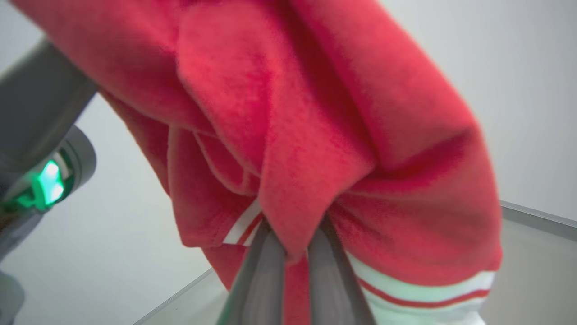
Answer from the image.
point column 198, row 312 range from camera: 632 millimetres
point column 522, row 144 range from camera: 535 millimetres
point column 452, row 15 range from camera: 527 millimetres
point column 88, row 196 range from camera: 483 millimetres
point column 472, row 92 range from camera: 569 millimetres
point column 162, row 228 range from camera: 586 millimetres
